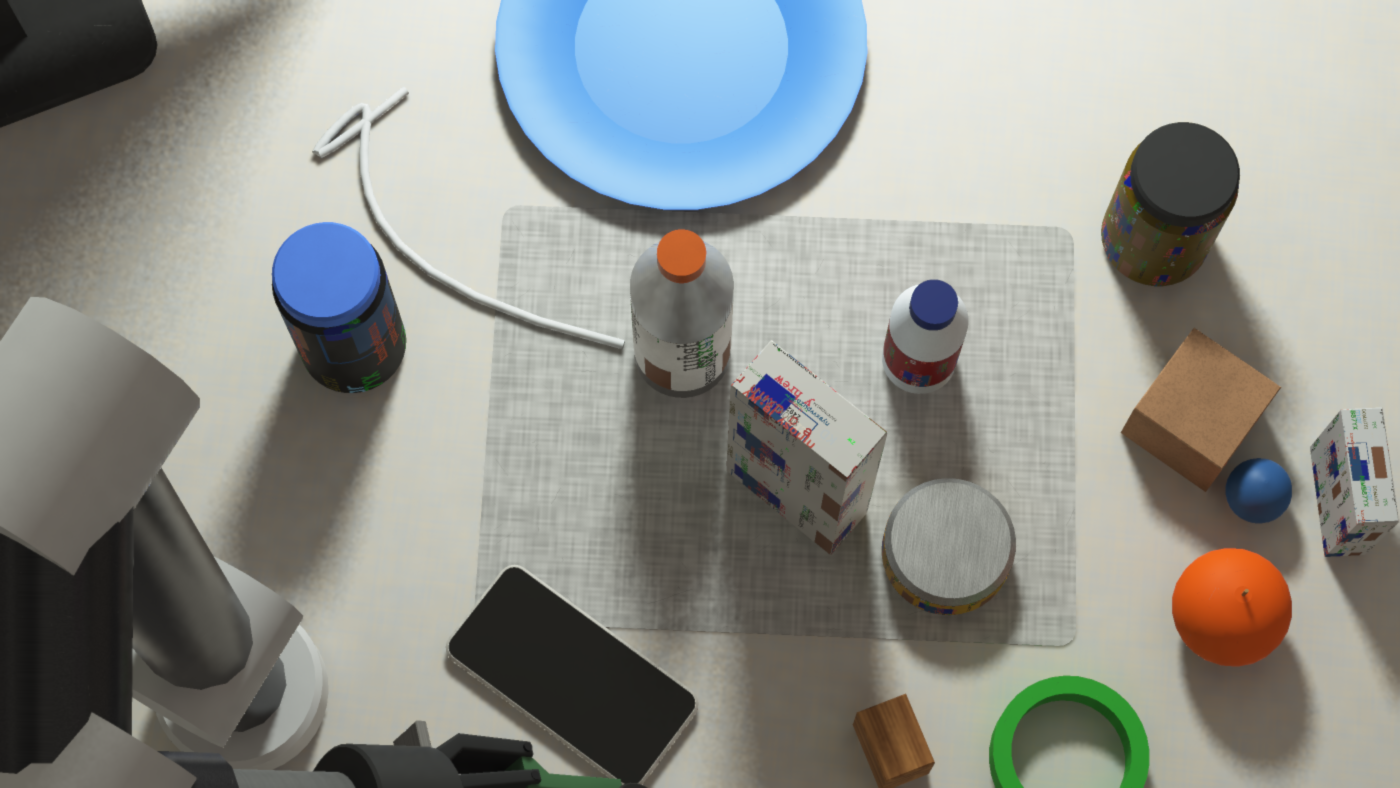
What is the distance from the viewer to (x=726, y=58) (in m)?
1.72

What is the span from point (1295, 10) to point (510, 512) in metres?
0.66

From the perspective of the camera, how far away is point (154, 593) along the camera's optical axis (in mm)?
1168

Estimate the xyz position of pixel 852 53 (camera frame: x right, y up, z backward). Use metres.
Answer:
(0.106, 0.237, -1.713)

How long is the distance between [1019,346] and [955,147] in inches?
5.97

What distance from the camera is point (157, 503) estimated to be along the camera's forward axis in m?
1.08

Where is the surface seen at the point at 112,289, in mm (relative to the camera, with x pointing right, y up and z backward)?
(-400, 71, -1674)

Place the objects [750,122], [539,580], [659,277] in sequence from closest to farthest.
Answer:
1. [659,277]
2. [539,580]
3. [750,122]

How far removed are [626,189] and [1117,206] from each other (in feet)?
1.09

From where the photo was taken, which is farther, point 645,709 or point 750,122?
point 750,122

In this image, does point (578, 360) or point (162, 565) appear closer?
point (162, 565)

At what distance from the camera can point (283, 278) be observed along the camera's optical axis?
152.5 cm

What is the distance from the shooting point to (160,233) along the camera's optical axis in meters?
1.69

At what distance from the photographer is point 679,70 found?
5.646 ft

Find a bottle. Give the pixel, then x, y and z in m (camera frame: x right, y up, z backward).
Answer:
(682, 315), at (-0.011, 0.048, -1.518)

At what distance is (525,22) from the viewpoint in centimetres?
172.1

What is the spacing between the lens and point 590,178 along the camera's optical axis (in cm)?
168.2

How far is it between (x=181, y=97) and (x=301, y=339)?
259 millimetres
